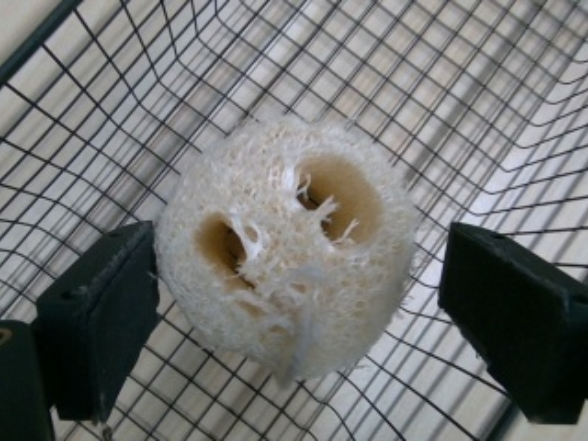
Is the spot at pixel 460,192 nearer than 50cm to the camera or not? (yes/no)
Yes

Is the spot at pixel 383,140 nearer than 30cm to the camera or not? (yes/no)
Yes

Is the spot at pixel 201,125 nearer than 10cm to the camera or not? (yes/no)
No

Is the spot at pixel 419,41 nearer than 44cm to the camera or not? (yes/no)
Yes

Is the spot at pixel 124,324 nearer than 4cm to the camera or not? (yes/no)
No

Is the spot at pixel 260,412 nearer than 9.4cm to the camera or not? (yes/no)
No

